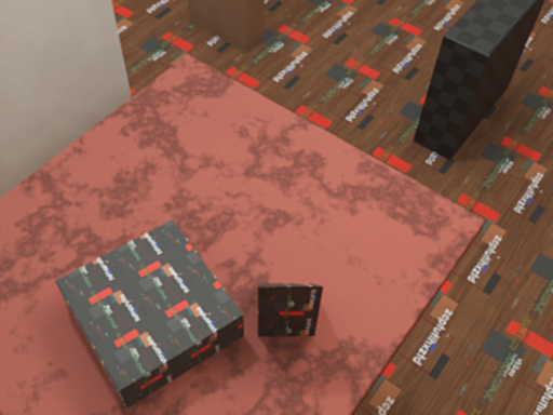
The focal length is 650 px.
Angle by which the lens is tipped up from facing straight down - 37 degrees
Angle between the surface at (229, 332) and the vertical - 0 degrees
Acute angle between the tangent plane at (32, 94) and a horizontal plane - 90 degrees
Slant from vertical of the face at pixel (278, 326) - 0 degrees
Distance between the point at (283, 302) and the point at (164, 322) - 14 centimeters
